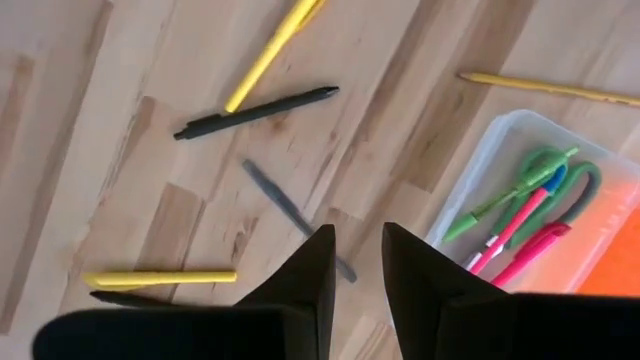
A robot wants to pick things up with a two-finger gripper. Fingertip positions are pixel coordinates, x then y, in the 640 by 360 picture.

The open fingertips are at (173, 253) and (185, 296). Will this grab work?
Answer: Yes

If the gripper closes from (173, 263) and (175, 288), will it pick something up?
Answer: Yes

